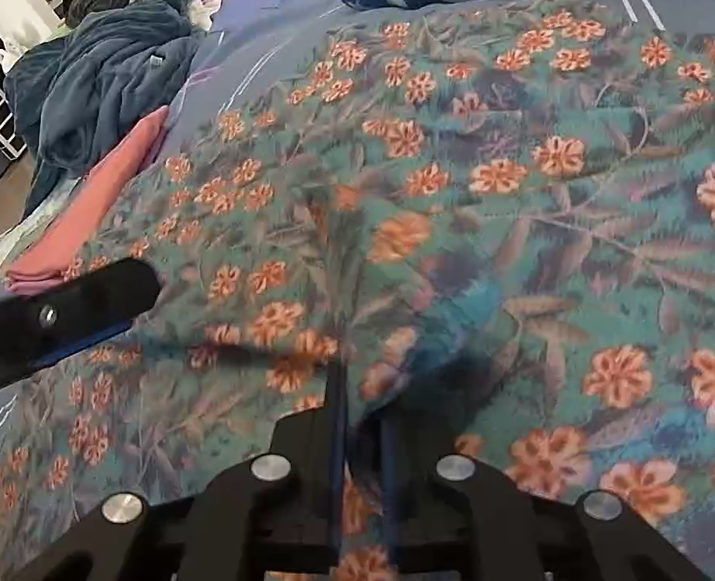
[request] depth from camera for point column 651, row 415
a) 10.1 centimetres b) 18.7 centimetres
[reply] a
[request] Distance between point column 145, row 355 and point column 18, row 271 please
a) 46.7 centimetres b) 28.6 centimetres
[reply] a
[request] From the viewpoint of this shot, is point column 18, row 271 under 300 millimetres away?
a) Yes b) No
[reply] b
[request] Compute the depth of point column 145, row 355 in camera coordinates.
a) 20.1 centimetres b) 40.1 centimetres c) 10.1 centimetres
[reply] a
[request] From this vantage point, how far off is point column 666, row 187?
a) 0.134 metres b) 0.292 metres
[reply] a
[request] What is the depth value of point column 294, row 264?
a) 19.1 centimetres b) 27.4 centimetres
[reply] a
